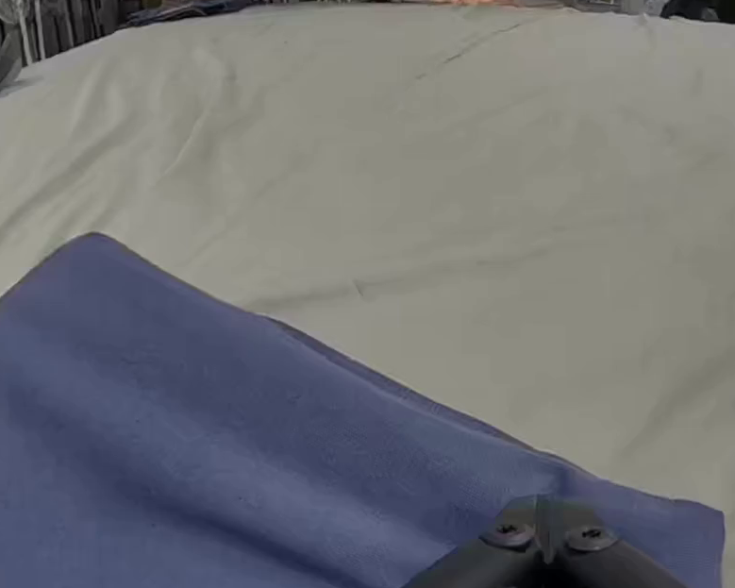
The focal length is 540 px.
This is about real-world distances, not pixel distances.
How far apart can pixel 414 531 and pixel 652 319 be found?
113 millimetres

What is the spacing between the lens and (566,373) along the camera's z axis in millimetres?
165

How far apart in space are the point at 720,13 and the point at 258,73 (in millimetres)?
1301

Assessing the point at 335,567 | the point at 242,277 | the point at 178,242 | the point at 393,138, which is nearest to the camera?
the point at 335,567

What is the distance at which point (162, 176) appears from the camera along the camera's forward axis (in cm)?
34.1

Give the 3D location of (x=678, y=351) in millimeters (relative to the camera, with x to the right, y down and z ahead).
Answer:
(105, 21, 161)

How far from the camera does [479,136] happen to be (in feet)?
1.054

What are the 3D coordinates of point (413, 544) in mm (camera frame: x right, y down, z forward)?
(9, 65, 132)

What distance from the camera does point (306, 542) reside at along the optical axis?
139 mm

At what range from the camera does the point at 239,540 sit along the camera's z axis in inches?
5.73

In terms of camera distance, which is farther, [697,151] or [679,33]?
[679,33]

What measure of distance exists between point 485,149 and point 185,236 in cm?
17.6

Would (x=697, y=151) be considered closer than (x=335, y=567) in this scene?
No

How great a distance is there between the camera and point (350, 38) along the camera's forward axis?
62.3 centimetres

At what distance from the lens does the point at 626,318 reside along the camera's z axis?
17.8 cm

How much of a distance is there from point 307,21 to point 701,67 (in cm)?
61.9

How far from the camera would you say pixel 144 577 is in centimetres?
14.0

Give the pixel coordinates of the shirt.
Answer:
(191, 475)
